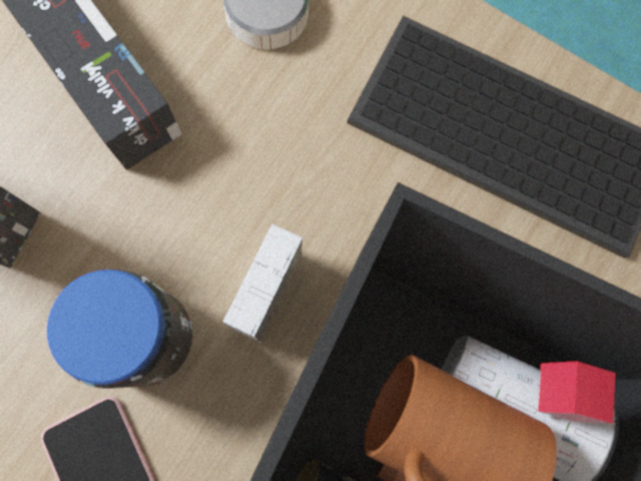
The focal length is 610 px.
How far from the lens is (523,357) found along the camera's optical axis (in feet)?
1.865

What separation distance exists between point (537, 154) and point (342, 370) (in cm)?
28.1

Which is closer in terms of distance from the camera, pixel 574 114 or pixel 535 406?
pixel 535 406

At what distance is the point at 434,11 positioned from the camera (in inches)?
25.46

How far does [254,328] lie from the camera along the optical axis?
49.2 cm

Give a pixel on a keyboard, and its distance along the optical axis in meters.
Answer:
(506,134), 0.601 meters

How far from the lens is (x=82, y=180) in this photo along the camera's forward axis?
591 mm

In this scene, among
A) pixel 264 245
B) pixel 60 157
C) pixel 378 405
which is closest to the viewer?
pixel 378 405

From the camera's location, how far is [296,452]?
1.778 feet

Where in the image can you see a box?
[264, 283]

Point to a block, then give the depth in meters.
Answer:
(577, 392), 0.389 meters

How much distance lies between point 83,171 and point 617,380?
0.528m

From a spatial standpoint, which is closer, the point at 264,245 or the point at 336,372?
the point at 264,245

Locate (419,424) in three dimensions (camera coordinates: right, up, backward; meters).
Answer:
(0.058, -0.107, -0.358)

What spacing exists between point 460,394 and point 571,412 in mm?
75

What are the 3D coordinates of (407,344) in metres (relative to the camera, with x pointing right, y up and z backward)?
(0.080, -0.096, -0.567)

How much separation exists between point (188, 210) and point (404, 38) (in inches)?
10.90

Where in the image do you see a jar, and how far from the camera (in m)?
[118, 331], 0.439 m

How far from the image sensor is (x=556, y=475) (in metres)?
0.436

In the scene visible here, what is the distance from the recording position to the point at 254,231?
58.7cm

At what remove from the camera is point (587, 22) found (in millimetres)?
1620
